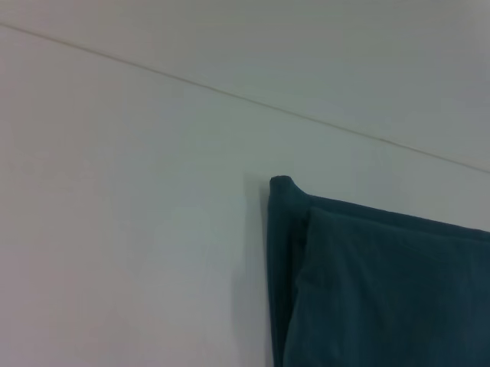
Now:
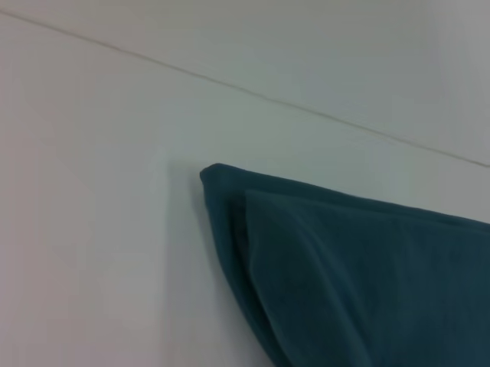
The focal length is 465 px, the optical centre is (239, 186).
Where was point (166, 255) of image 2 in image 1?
[239, 273]
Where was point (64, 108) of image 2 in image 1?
[142, 135]
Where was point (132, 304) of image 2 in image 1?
[211, 319]
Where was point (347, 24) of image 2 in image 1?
[397, 47]
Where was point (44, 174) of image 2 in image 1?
[128, 196]
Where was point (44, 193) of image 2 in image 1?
[129, 213]
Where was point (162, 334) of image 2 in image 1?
[240, 348]
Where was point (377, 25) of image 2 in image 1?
[426, 47]
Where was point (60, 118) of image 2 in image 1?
[138, 144]
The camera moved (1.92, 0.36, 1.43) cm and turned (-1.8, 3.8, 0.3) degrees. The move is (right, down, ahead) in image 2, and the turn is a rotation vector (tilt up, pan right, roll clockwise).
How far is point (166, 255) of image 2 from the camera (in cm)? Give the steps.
Same point in image 1: (239, 273)
Lens distortion: small
Without the rotation = (239, 273) rotated by (1.8, -3.8, -0.3) degrees = (209, 258)
Disparity in x = 209 - 166 = 43 px
Pixels from centre = 209 - 239 = -30 px
Depth = (focal length · move right - pixels from centre · move ahead) / disparity = (465 · 1.92 - (-30) · 1.43) / 43 = (892.8 - (-42.9)) / 43 = 935.7 / 43 = 21.8 cm
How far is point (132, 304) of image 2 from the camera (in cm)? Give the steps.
Same point in image 1: (211, 319)
Lens distortion: small
Without the rotation = (211, 319) rotated by (1.8, -3.8, -0.3) degrees = (181, 304)
Disparity in x = 181 - 132 = 49 px
Pixels from centre = 181 - 239 = -58 px
Depth = (focal length · move right - pixels from centre · move ahead) / disparity = (465 · 1.92 - (-58) · 1.43) / 49 = (892.8 - (-82.94)) / 49 = 975.74 / 49 = 19.9 cm
